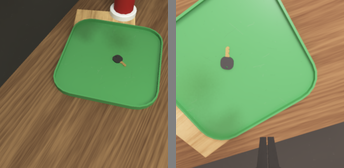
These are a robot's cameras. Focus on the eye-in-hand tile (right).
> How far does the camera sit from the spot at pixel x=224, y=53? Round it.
about 14 in
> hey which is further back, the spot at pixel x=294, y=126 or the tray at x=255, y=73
the spot at pixel x=294, y=126
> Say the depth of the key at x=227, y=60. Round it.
about 14 in
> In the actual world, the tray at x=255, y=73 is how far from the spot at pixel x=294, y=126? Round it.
about 7 in
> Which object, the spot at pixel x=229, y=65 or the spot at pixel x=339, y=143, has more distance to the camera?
the spot at pixel x=339, y=143
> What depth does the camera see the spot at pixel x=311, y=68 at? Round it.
about 15 in
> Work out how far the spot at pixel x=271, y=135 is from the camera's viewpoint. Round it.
about 17 in
